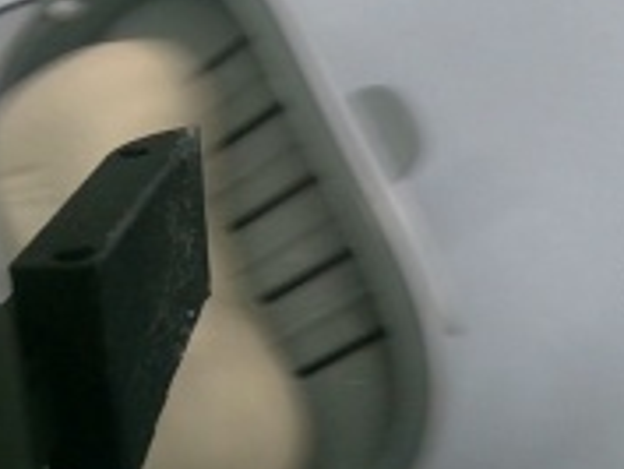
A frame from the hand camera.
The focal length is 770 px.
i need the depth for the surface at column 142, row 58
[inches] 6.1 inches.
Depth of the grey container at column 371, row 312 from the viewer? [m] 0.153 meters.
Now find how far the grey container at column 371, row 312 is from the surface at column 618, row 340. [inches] 2.9 inches.
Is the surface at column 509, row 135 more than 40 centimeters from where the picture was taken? No.
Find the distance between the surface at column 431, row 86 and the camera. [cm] 20.0 centimeters.
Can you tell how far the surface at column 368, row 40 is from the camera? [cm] 20.3 centimeters.
